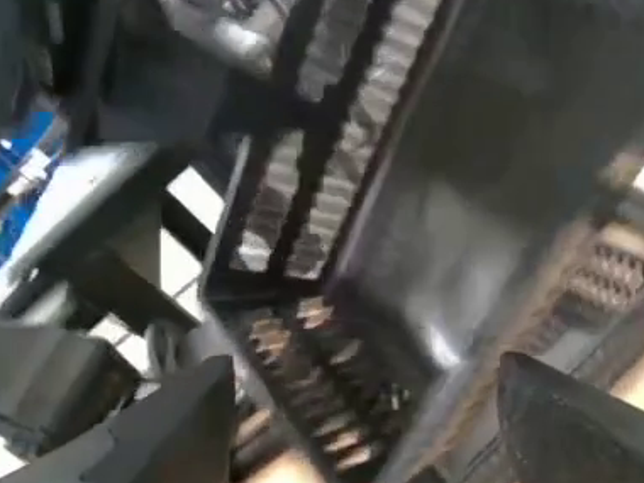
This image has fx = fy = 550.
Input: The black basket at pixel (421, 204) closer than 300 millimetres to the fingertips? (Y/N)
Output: Y
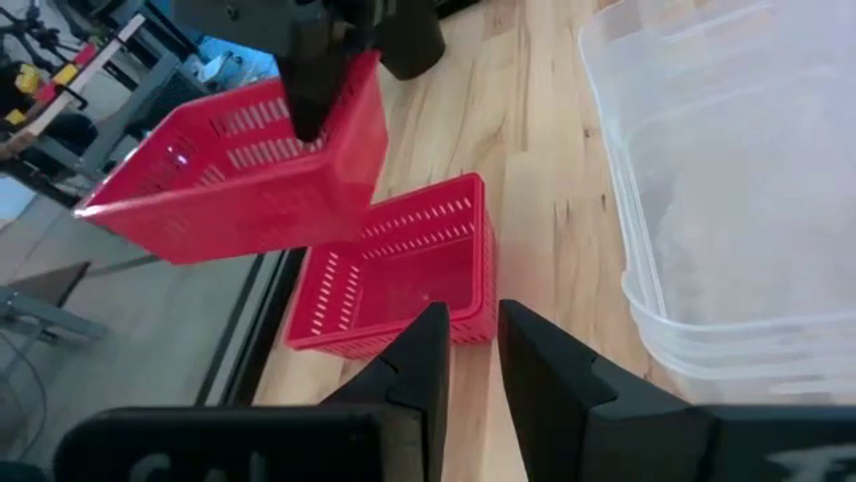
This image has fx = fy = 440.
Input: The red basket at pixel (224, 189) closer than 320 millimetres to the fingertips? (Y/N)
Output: Y
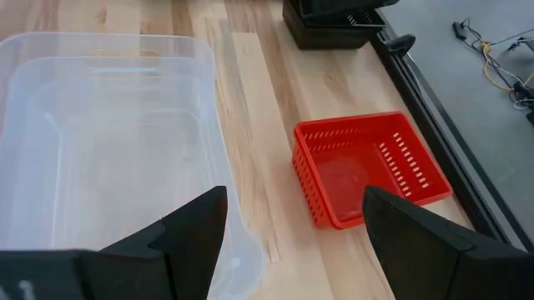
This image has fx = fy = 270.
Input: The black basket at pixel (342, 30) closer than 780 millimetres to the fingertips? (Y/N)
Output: Y
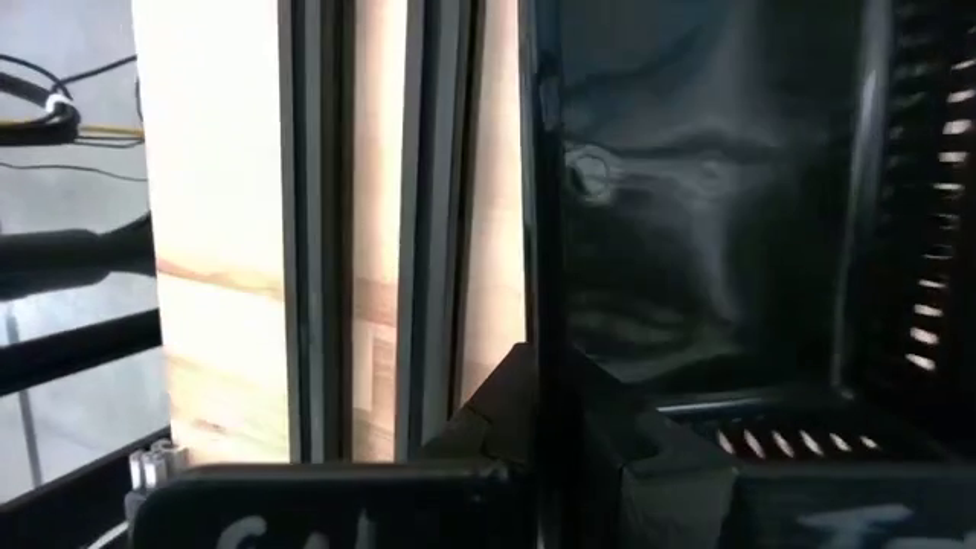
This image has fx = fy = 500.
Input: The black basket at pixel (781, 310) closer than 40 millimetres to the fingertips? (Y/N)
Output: N
